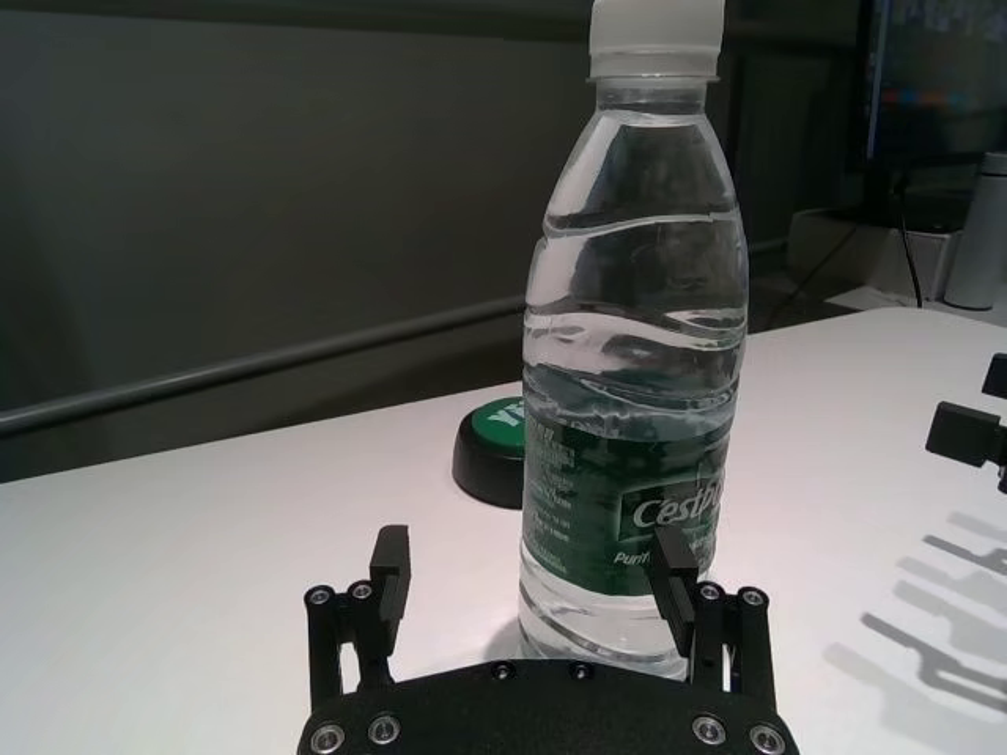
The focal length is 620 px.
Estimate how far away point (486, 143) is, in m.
0.921
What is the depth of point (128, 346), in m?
0.764
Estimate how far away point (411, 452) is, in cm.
40.9
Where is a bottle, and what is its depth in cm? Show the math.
Position in the image: (638, 362)
Opposite edges: (525, 327), (745, 343)
Span in the image = sqrt((745 - 525)^2 + (343 - 327)^2) = 221 px
Actual span: about 6.4 cm
Distance from the camera = focal length * actual span / span in the image = 620 * 6.4 / 221 = 18.0 cm
